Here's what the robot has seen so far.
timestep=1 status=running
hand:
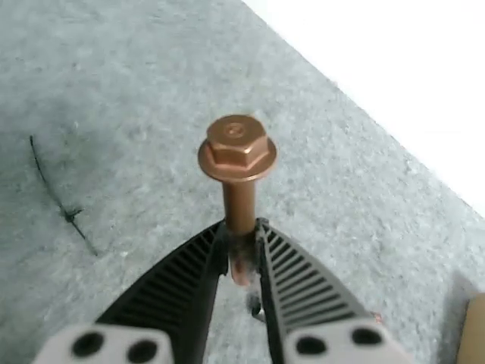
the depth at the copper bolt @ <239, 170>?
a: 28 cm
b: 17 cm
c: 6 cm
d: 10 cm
d
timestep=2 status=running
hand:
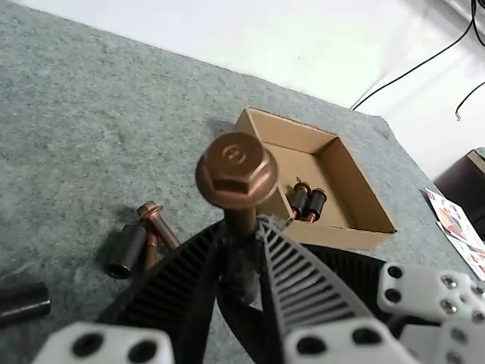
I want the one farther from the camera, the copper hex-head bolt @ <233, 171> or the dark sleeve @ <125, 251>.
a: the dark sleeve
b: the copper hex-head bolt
a
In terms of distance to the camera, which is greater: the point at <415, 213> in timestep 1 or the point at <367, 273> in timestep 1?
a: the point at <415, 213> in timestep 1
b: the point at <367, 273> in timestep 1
a
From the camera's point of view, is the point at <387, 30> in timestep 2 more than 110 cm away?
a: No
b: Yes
a
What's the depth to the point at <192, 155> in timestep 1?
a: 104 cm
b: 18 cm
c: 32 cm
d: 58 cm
c
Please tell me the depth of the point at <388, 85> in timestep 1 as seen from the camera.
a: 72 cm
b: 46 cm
b
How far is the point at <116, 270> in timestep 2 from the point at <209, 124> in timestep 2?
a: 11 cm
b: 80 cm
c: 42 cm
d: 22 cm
d
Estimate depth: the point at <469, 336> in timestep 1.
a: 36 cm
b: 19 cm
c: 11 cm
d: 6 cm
a
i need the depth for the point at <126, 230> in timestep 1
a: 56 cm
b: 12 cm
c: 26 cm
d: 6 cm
c
